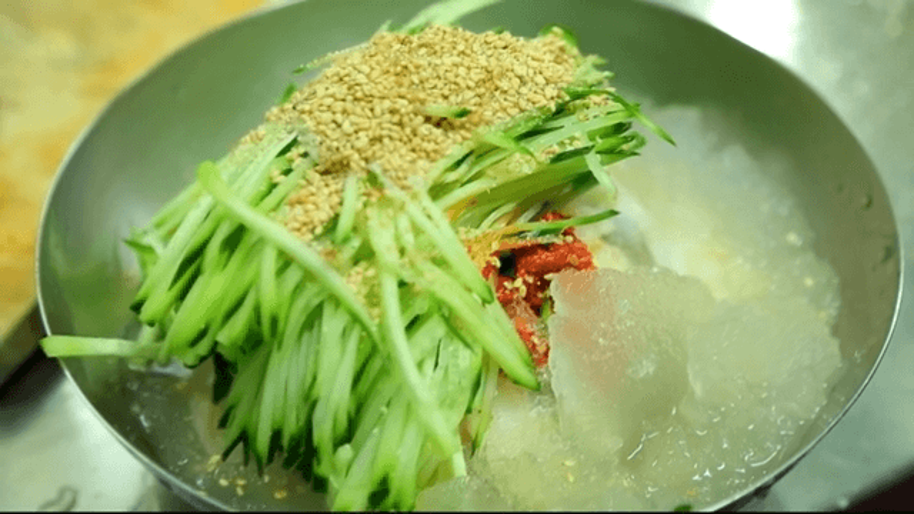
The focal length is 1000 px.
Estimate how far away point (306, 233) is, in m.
0.219
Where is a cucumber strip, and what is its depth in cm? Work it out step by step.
Location: (410, 366)
Edges: (379, 271), (444, 453)
Size in the image = sqrt((444 - 379)**2 + (453 - 271)**2) = 193 px
Actual size ~ 4.1 cm
Depth = focal length * actual size / size in the image = 1000 * 4.1 / 193 = 21.2 cm
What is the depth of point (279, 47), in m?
0.318
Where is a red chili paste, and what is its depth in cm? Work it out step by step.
Location: (534, 281)
Edges: (517, 333), (559, 214)
Size in the image = sqrt((559 - 517)**2 + (333 - 214)**2) = 126 px
Actual size ~ 3.0 cm
Depth = focal length * actual size / size in the image = 1000 * 3.0 / 126 = 23.8 cm
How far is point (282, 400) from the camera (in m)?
0.221
